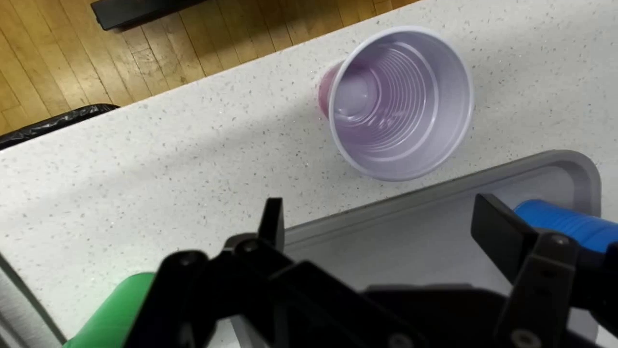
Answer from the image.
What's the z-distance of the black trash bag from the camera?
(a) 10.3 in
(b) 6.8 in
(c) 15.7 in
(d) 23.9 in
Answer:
d
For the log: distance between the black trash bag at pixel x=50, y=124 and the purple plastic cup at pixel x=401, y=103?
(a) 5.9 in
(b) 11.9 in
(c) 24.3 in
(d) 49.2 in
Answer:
c
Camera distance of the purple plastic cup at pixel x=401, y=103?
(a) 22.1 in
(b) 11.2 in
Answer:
b
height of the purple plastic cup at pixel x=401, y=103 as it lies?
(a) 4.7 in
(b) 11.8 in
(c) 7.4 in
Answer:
a
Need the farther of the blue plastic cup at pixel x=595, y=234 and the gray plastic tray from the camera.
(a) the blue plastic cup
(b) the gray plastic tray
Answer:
b
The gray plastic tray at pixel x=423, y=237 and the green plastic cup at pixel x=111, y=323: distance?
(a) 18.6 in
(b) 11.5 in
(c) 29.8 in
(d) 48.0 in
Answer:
b
